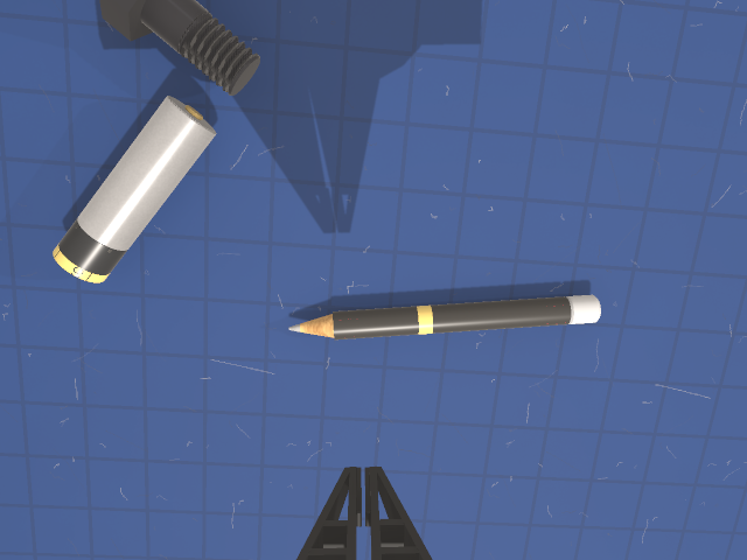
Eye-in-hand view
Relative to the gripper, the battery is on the left.
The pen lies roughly 75 mm from the fingertips.
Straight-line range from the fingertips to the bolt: 133 mm.
